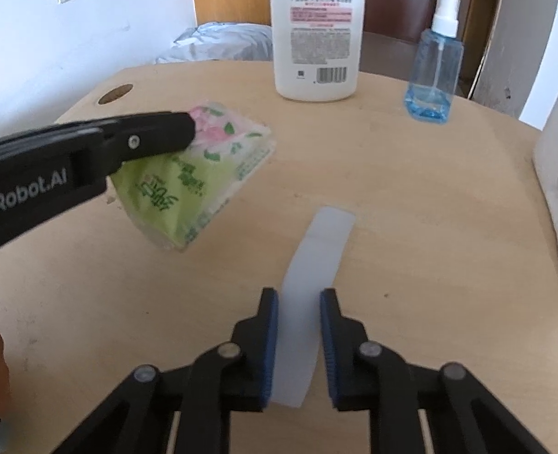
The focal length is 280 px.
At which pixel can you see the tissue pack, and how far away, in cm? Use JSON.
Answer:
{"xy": [201, 174], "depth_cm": 11.8}

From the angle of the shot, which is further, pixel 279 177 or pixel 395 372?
pixel 279 177

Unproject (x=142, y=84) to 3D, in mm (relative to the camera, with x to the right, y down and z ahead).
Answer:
(-198, -201, 328)

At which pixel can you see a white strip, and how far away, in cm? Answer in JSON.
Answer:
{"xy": [320, 252], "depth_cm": 14.3}

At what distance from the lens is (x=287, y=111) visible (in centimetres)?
24.1

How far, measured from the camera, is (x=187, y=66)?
0.346 m

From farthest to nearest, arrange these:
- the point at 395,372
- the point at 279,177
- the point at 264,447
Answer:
1. the point at 279,177
2. the point at 264,447
3. the point at 395,372

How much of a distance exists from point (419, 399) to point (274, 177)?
0.509ft

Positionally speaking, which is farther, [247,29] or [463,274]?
[247,29]

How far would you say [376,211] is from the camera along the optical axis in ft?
0.539

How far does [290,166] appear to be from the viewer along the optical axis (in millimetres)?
194

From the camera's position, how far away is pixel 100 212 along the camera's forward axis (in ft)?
0.589

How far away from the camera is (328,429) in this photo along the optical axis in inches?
3.73

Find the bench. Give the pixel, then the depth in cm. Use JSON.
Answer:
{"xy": [435, 197], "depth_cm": 16.9}

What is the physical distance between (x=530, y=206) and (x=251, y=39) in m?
1.299

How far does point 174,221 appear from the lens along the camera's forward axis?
11.3 centimetres

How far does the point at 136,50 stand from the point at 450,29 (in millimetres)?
1351

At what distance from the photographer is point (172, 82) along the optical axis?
1.028ft

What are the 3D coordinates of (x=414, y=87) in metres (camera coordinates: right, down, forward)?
(0.125, -0.131, 0.217)

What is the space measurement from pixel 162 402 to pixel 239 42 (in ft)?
4.425
